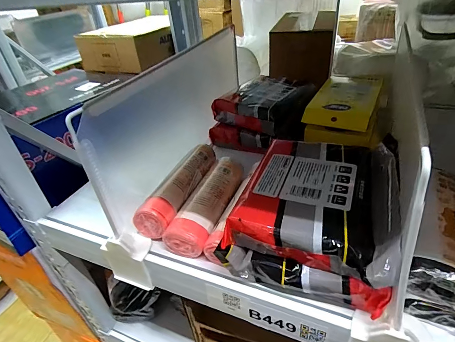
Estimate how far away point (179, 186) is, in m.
0.37
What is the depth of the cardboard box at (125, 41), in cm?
68.1
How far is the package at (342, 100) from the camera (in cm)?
46.6
